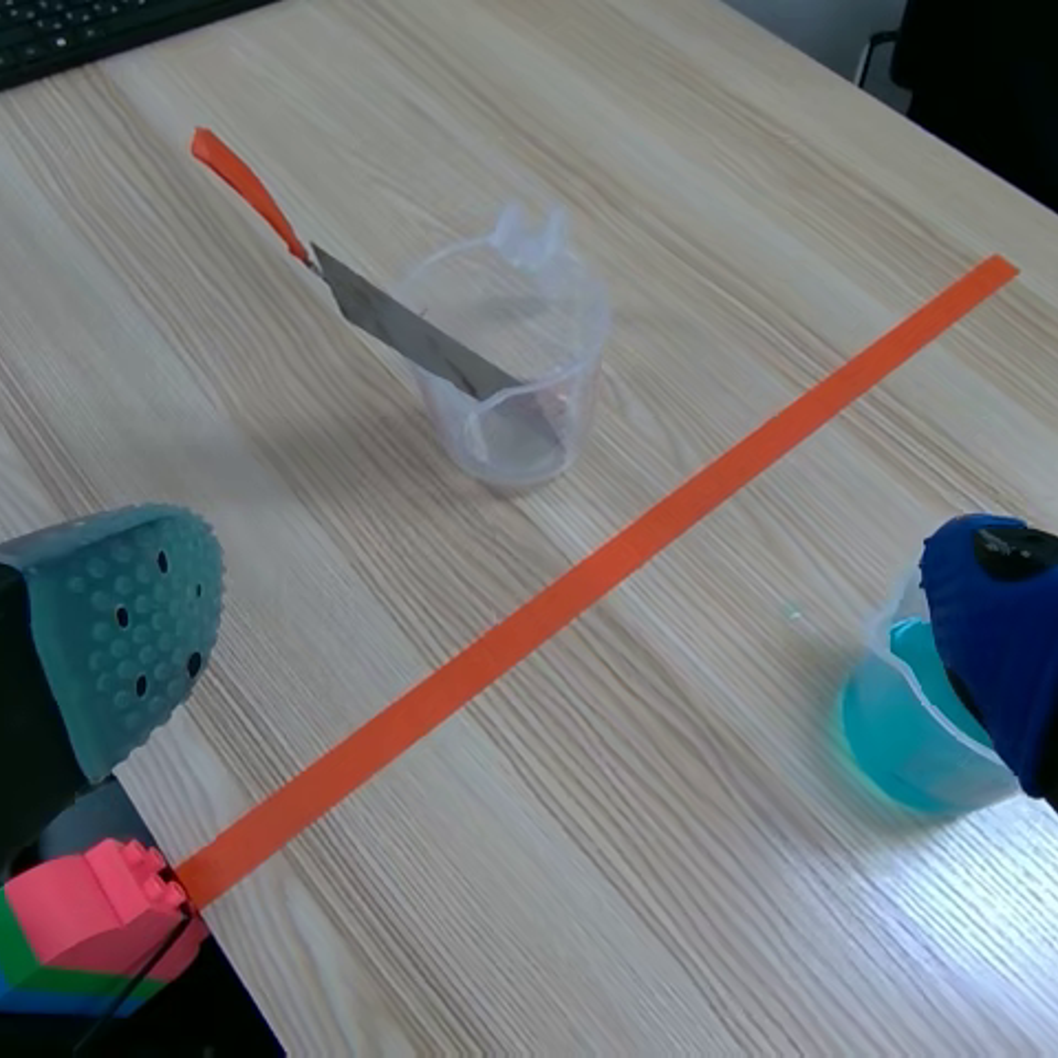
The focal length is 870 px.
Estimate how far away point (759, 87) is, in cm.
60.0
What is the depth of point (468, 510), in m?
0.415
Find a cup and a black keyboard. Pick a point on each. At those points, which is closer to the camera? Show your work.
Cup: pixel (510, 292), depth ≈ 42.1 cm
Black keyboard: pixel (14, 42), depth ≈ 55.2 cm
Comparison: 42.1 < 55.2
Closer: cup
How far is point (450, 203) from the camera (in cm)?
52.2
